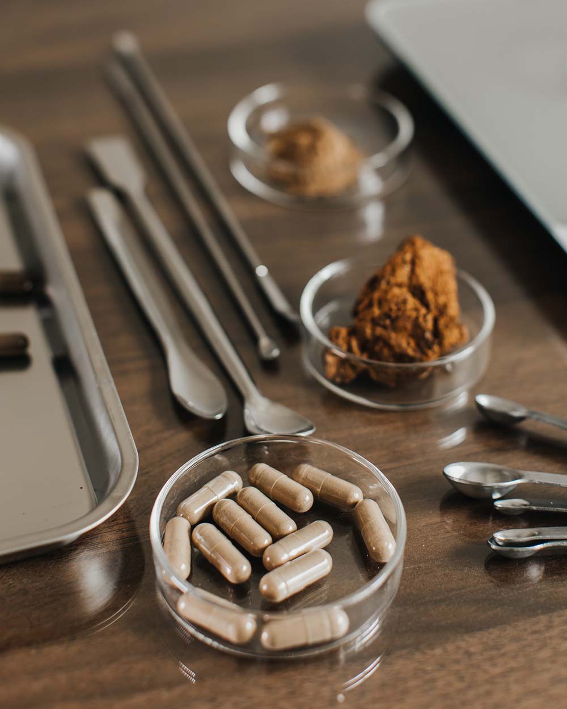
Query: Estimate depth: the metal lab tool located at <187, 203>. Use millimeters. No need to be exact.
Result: 449
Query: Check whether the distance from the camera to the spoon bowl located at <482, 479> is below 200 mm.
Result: no
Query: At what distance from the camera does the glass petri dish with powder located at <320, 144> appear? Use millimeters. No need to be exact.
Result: 456
